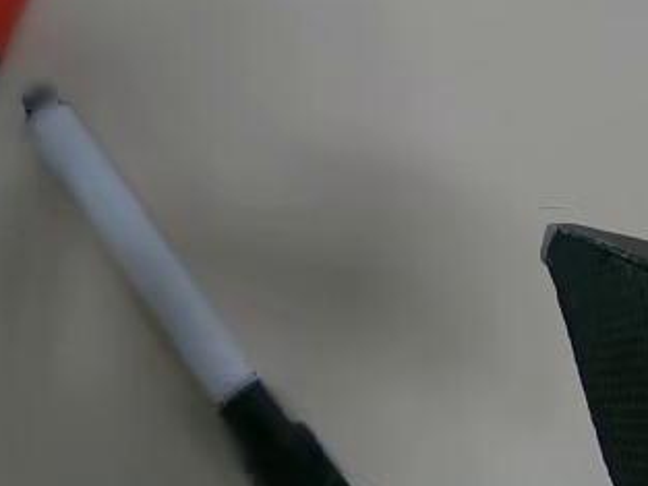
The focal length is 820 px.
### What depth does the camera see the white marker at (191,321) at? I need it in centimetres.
14 centimeters.

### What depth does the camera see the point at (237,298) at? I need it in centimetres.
15 centimeters.

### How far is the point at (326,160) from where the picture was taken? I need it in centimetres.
16 centimeters.

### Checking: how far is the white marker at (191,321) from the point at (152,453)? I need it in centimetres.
2 centimeters.

